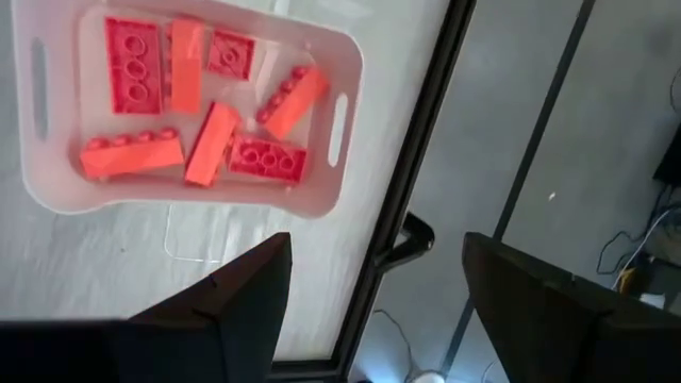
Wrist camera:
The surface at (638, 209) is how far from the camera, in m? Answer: 2.244 m
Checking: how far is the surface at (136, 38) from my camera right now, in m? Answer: 0.237 m
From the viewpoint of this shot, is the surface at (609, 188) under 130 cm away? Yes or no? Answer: No
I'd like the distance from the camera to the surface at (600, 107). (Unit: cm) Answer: 180.3 cm
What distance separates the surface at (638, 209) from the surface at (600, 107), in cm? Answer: 91.6 cm
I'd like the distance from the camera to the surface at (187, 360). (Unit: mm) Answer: 54 mm
